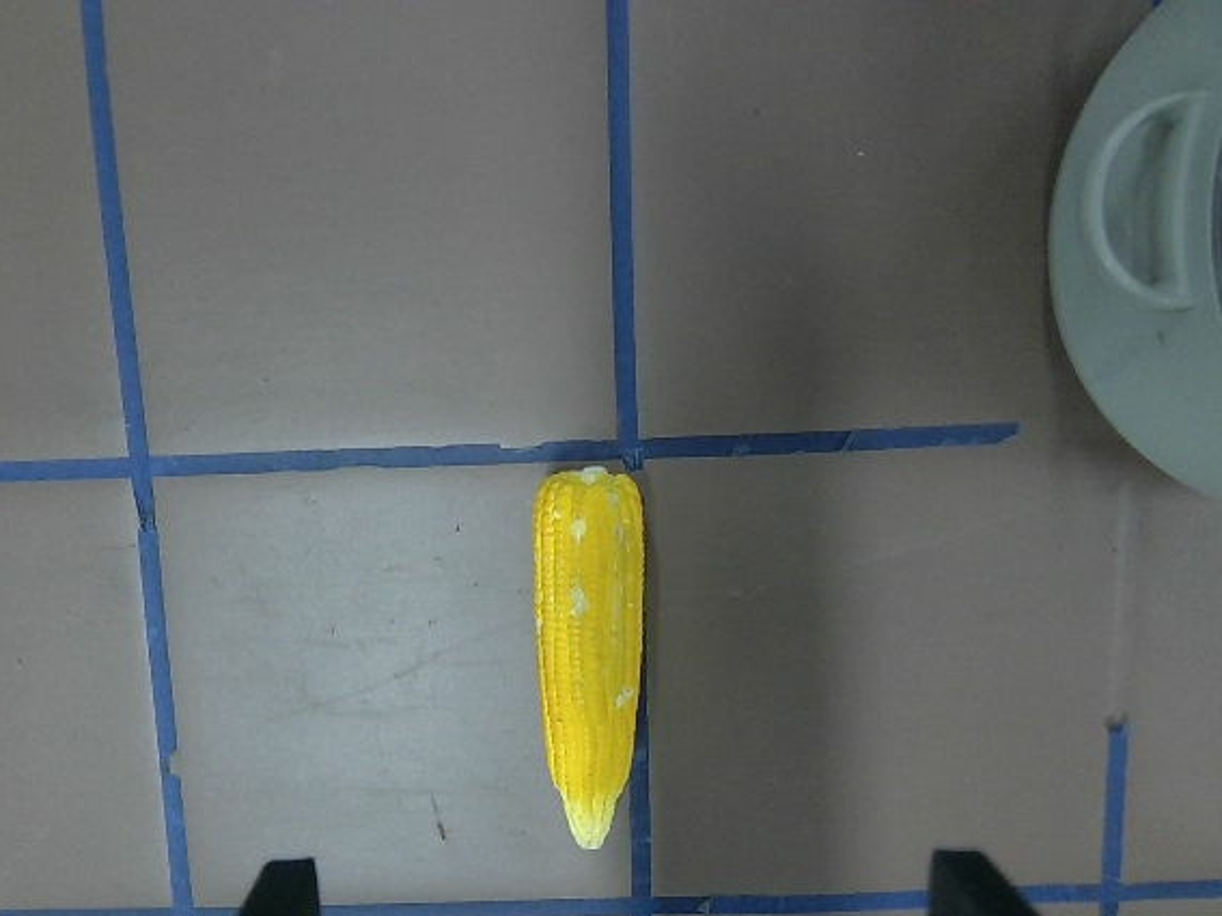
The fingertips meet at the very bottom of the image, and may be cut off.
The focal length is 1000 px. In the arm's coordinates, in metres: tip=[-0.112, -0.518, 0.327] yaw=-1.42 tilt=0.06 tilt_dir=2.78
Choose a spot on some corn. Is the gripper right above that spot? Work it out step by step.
Corn: at (587, 522)
Spot straight below the gripper: (584, 555)
Offset right in the image ≈ 0.001 m
Offset up in the image ≈ 0.014 m
Image right, in the arm's axes = (cos(yaw), sin(yaw)) = (cos(-1.42), sin(-1.42)) = (0.150, -0.989)
Image up, in the arm's axes = (-sin(yaw), cos(yaw)) = (0.989, 0.150)
Move = offset right × image right + offset up × image up = 0.001 × (0.150, -0.989) + 0.014 × (0.989, 0.150) = (0.014, 0.001) m
Target = tip + move = (-0.112, -0.518) + (0.014, 0.001) = (-0.098, -0.517) m
Length of the move = √(0.014² + 0.001²) = 0.014 m
Lined up (within 0.02 m)? 0.014 < 0.02, so yes
